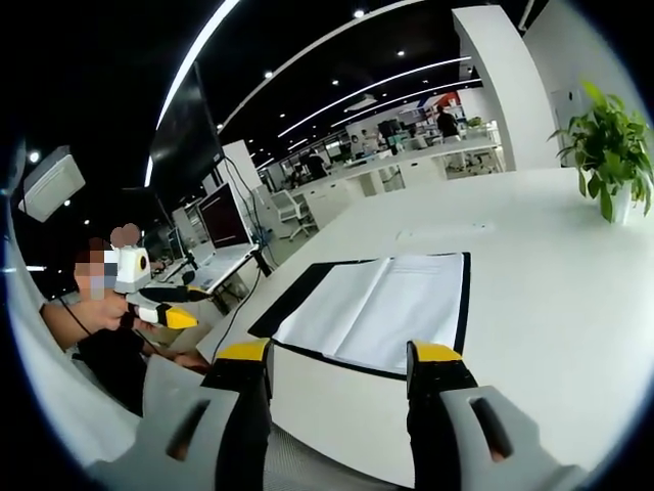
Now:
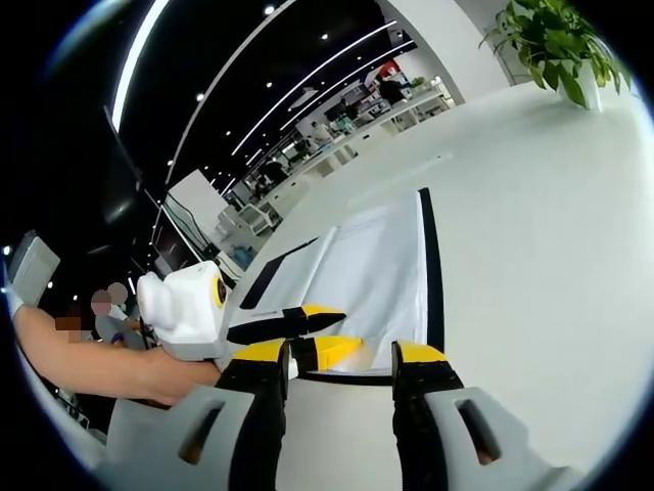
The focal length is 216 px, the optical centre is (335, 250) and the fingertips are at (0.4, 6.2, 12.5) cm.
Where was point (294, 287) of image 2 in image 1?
[348, 300]
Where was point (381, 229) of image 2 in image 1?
[431, 277]
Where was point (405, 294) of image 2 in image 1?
[440, 334]
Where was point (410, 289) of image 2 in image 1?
[442, 332]
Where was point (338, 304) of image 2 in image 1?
[391, 326]
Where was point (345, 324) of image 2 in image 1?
[391, 343]
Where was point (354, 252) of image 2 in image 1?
[407, 288]
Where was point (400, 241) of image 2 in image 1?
[442, 293]
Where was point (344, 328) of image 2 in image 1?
[389, 345]
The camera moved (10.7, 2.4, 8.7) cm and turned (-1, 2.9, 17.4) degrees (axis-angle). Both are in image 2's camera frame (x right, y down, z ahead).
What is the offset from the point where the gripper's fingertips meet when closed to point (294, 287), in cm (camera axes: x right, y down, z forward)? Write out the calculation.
Same point in image 1: (348, 300)
Lens distortion: small
Corrected for the turn = (348, 300) rotated by (1, -2.9, -17.4) degrees = (351, 291)
Parallax in x = 351 − 294 = 57 px
Pixels from centre = 351 − 335 = 16 px
Depth = (focal length × move right − pixels from centre × move ahead) ÷ parallax = (216 × 10.7 − 16 × 8.7) ÷ 57 = (2311.2 − 139.2) ÷ 57 = 2172 ÷ 57 = 38.1 cm
Right of the camera ≈ -7.4 cm
Down from the camera ≈ 6.8 cm
From the fingertips = (right, down, depth) − fingertips = (-7.4, 6.8, 38.1) − (0.4, 6.2, 12.5) = (-7.8, 0.6, 25.6) cm
Between the fingers? no
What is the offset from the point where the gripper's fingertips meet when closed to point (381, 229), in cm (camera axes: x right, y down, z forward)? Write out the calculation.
Same point in image 1: (431, 277)
Lens distortion: too large to triangulate
Depth ≈ 33.1 cm
Right of the camera ≈ 7.2 cm
Down from the camera ≈ -3.2 cm
From the fingertips = (right, down, depth) − fingertips = (7.2, -3.2, 33.1) − (0.4, 6.2, 12.5) = (6.8, -9.4, 20.6) cm
Between the fingers? no
